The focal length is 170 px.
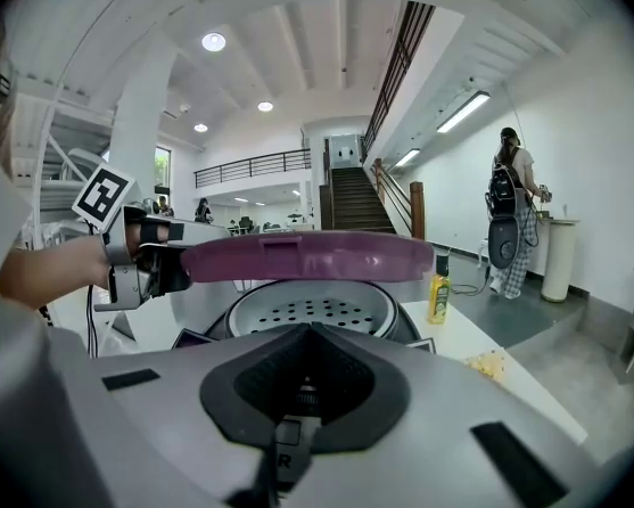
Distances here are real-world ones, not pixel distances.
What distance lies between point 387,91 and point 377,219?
2754 millimetres

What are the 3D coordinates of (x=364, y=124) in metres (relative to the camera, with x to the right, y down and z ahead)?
(2.038, -5.363, 5.927)

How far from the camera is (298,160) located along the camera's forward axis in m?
6.286

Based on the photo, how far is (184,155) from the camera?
5.865m

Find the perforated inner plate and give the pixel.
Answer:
(309, 313)

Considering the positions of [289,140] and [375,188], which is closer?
[375,188]

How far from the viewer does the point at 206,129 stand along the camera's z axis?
518.1 centimetres

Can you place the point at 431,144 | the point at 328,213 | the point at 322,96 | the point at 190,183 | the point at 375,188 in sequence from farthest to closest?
the point at 190,183
the point at 322,96
the point at 375,188
the point at 431,144
the point at 328,213

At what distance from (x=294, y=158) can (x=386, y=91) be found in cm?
444.5

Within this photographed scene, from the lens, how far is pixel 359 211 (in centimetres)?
374.3

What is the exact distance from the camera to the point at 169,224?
0.150 m

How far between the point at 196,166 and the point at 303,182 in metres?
5.483

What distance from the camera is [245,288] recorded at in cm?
53.2

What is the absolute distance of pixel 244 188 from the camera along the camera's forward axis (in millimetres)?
6610

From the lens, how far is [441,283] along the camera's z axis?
422 millimetres

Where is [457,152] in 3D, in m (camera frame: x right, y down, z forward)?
(2.708, -1.893, 2.428)

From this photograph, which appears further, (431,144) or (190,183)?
(190,183)

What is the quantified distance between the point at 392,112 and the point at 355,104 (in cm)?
465.7
